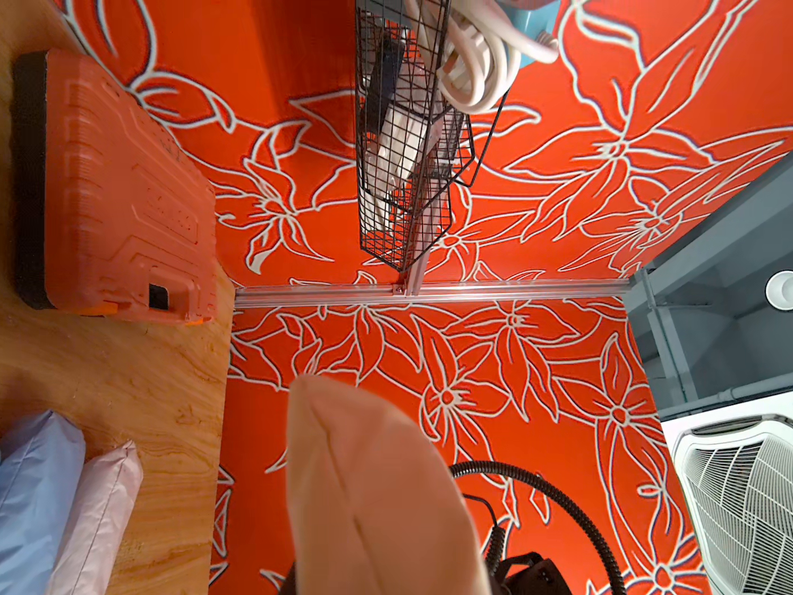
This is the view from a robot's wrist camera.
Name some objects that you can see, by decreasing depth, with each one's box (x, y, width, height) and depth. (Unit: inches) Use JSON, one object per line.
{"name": "orange plastic tool case", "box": [13, 50, 203, 273], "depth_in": 12.7}
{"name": "white coiled cable", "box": [405, 0, 153, 114], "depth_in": 9.3}

